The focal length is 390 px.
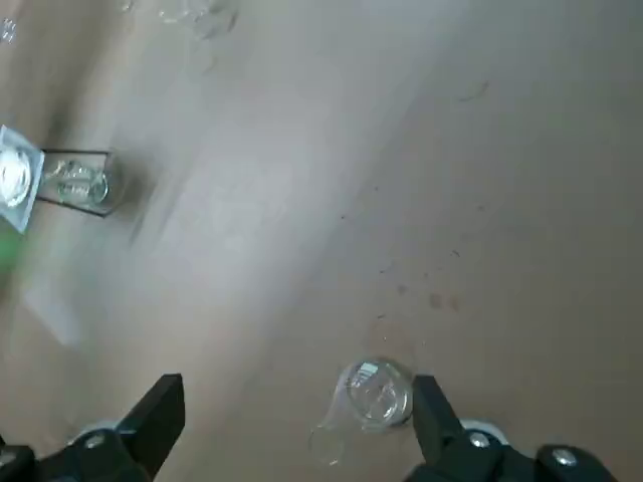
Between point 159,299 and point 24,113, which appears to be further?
point 24,113

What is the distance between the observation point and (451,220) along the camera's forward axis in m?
0.440

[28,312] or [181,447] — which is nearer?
[181,447]

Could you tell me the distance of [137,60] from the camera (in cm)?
65.5

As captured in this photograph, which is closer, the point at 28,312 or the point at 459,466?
the point at 459,466

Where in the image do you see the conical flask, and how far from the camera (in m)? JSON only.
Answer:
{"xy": [374, 390], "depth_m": 0.478}

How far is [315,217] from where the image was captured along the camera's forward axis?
1.680 feet

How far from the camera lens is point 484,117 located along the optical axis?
426 mm

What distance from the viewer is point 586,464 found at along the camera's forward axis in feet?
0.284

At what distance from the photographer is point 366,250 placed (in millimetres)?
483

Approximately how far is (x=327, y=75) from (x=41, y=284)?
2.265 ft

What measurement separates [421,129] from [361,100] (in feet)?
0.284

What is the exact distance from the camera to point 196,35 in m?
0.599

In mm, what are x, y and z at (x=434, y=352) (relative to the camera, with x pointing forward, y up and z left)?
(448, -128, -129)

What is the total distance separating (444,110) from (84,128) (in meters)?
0.639

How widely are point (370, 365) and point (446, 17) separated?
420 millimetres

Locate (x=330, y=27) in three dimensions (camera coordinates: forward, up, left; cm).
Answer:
(50.4, 28.1, -0.9)

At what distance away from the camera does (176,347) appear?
2.018 ft
